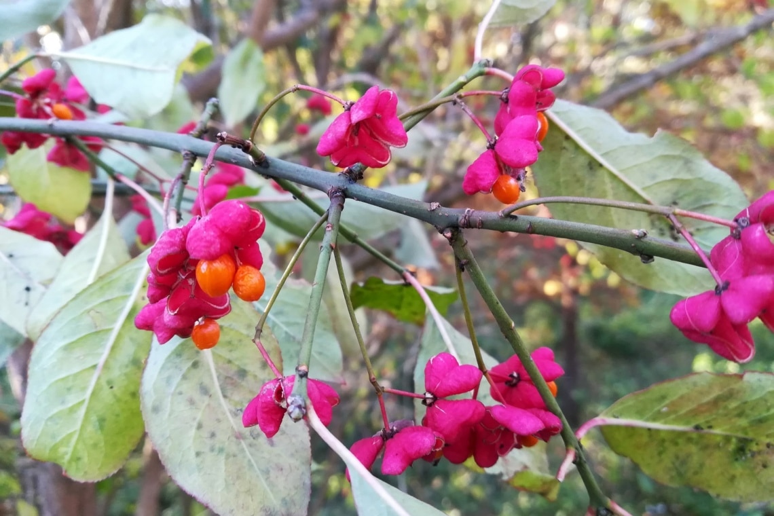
(1) Exceeds 1 centimetre in width: the green leaf @ (89, 378)? Return a boolean.
Solution: True
(2) dist the green leaf @ (89, 378) to the pink flower-like capsule @ (278, 404)? [cm]
Solution: 6.0
(3) Need to know how long the green stem @ (618, 205) is before moving on. [cm]
Solution: 3.9
(4) What length does the pink flower-like capsule @ (278, 404) have? [cm]
Solution: 1.6
